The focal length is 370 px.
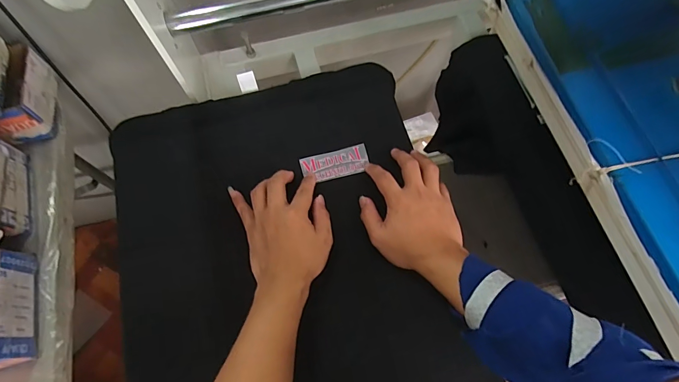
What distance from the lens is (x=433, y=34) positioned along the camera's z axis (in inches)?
32.74

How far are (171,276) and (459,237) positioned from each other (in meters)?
0.351

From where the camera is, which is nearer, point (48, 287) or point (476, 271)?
point (476, 271)

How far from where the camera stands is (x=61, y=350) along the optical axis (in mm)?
576

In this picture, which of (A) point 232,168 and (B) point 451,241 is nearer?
(B) point 451,241

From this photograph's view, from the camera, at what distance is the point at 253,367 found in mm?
335

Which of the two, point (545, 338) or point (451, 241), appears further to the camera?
point (451, 241)

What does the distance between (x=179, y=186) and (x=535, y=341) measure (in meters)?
0.433

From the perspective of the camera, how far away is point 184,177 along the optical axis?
49.6 cm

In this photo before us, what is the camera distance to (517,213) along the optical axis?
57.0cm

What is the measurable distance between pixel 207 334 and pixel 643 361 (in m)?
0.402

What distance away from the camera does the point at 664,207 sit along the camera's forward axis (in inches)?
14.24

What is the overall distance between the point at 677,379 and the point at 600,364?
0.045 metres

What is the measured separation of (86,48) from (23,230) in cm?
38.4

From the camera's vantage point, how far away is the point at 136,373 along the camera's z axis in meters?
0.430

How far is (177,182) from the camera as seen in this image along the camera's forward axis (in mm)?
492

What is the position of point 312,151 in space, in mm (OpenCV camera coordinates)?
(-38, -57, 533)

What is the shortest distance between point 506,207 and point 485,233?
5.4 cm

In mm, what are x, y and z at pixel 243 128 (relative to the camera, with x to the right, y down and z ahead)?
(-141, -93, 550)

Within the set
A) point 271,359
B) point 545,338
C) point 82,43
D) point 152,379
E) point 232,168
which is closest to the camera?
point 545,338

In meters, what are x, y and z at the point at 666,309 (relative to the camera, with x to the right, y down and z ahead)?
(0.310, 0.112, 0.352)

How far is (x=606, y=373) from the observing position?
250 millimetres

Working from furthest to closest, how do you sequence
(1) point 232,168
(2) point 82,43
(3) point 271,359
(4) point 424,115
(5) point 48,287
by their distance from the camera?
(4) point 424,115 > (2) point 82,43 > (5) point 48,287 > (1) point 232,168 > (3) point 271,359
